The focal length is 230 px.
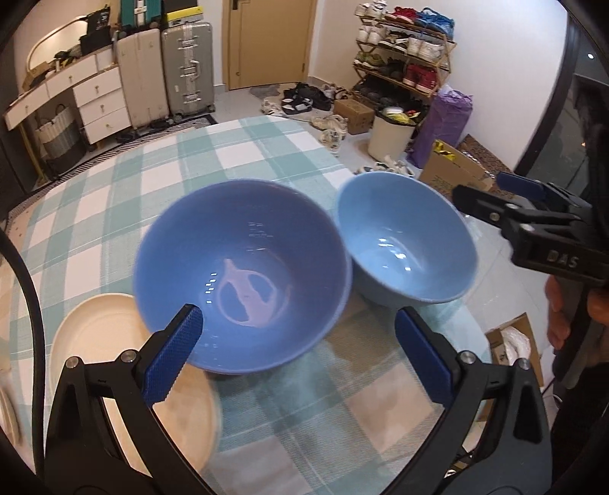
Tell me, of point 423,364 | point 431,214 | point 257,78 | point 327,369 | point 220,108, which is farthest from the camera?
point 257,78

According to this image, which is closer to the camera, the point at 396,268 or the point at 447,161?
the point at 396,268

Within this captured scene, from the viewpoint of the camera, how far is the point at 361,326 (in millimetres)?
226

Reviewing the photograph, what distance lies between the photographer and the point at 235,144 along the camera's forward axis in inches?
16.43

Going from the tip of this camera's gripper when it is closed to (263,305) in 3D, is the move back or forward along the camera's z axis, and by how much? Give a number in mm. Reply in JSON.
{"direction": "forward", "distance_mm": 87}

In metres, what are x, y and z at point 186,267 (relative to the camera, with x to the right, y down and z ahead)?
(-0.103, 0.027, 0.197)

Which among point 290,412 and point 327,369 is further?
point 327,369

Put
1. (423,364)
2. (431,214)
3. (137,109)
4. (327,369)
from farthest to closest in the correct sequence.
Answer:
(137,109), (431,214), (327,369), (423,364)

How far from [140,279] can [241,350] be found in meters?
0.10

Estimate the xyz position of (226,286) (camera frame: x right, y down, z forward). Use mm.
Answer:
(-72, 48, 222)

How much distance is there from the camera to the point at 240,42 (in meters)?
1.48

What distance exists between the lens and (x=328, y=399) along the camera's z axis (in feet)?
0.58

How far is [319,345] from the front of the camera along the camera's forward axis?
8.37 inches

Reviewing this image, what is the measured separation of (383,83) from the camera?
136.3 cm

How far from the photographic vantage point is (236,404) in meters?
0.17

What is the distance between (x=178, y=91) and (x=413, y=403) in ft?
5.89

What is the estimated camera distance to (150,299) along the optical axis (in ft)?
0.47

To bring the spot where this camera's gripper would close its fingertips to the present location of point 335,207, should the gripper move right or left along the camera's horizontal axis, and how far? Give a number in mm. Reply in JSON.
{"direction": "right", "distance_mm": 33}

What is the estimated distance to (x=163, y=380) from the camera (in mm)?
66

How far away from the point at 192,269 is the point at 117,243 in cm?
16.4

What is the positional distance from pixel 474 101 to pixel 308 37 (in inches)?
67.83

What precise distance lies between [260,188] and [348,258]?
4.08 inches

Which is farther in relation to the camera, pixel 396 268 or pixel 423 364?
pixel 396 268

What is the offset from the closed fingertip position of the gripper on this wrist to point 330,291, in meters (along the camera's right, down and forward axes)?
(0.025, 0.007, 0.047)

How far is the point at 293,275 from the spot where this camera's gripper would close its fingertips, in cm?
9.9

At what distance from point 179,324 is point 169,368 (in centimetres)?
2.1

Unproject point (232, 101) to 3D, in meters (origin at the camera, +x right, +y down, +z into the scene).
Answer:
(-0.540, -1.126, 1.635)
